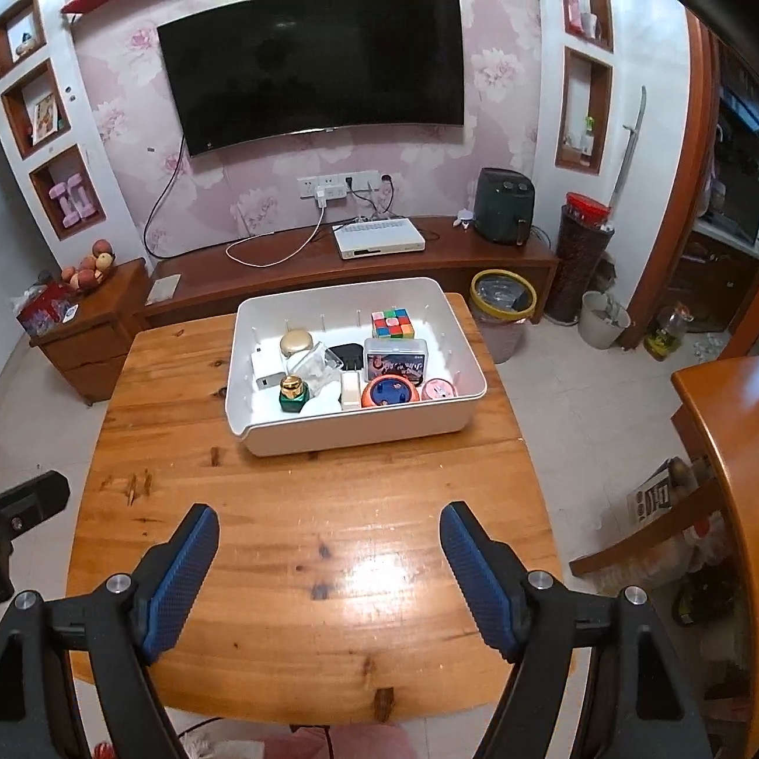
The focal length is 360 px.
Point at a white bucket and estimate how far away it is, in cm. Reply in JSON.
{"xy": [595, 330], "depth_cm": 128.2}
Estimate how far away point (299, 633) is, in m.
0.336
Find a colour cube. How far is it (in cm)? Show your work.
Location: (391, 322)
Opposite edges: (372, 323), (411, 323)
Span in pixels = 411 - 372 = 39 px
True span ≈ 5.8 cm
Distance = focal length × true span / span in pixels = 360 × 5.8 / 39 = 53.5 cm
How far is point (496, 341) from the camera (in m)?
1.239
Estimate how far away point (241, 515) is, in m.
0.422
